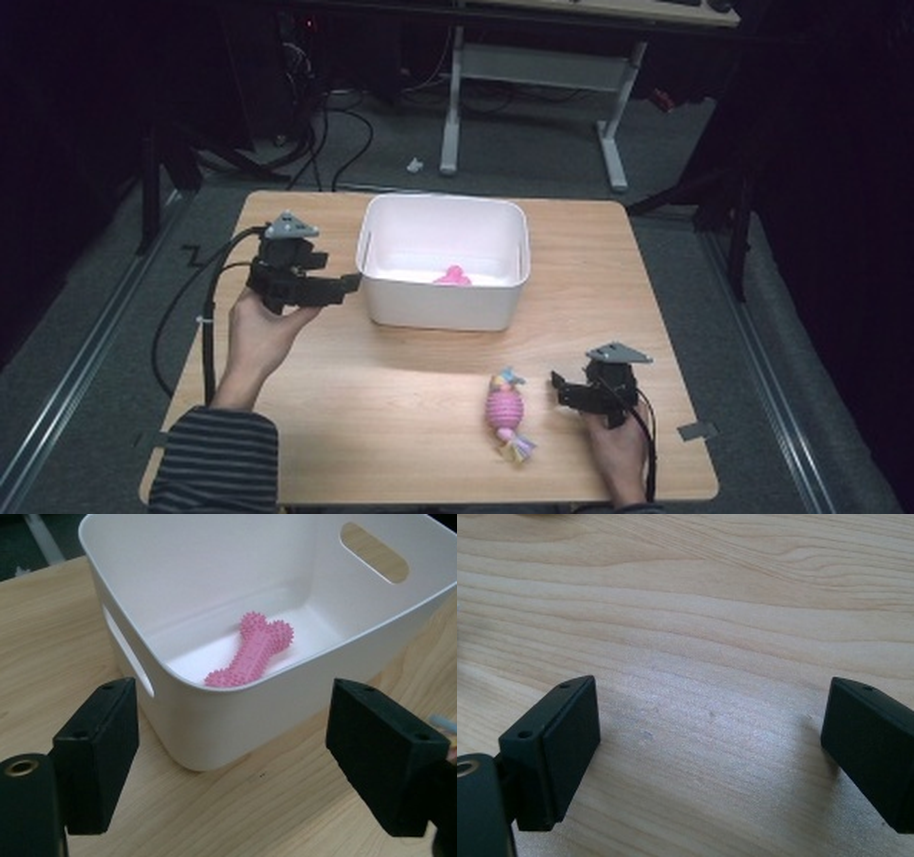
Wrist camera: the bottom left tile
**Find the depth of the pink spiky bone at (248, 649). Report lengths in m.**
It's 0.322 m away.

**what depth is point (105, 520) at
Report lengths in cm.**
23.2 cm.

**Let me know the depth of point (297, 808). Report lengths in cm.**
That's 28.6 cm.

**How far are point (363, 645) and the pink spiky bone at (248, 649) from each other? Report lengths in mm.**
About 126 mm, straight-line.

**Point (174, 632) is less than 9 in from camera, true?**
Nope.

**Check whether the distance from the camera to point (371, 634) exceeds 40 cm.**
Nope.

